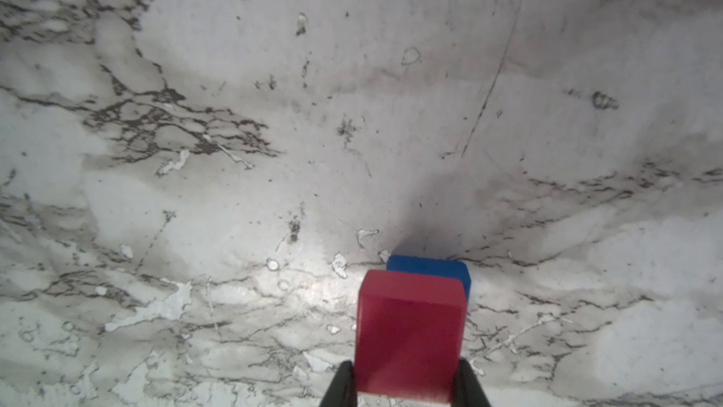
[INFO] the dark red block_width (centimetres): 2.9
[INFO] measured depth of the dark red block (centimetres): 8.1
